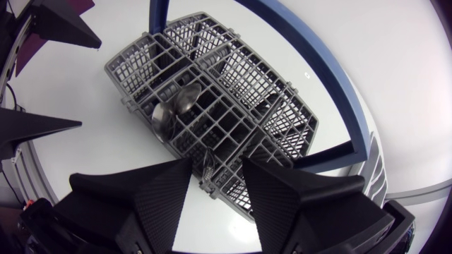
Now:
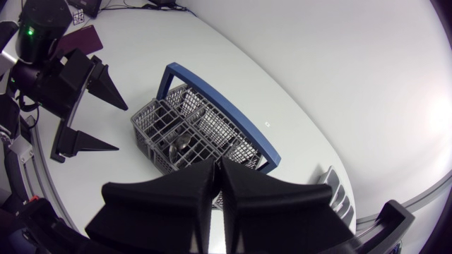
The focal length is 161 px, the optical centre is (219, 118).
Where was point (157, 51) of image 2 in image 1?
out of view
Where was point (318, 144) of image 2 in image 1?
hidden
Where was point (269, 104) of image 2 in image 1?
hidden
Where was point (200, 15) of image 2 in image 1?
out of view
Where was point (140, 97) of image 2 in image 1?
hidden
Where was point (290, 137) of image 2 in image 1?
hidden
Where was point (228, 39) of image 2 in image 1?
out of view
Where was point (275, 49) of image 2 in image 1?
out of view
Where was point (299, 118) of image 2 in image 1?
hidden
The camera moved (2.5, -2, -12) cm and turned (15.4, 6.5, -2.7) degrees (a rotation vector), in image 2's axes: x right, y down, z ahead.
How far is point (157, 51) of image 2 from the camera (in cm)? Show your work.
Match in image 1: out of view, so can't triangulate
Depth by eye ≈ 52.3 cm
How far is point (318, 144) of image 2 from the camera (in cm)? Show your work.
Match in image 1: hidden, so can't triangulate
Depth by eye ≈ 60.5 cm
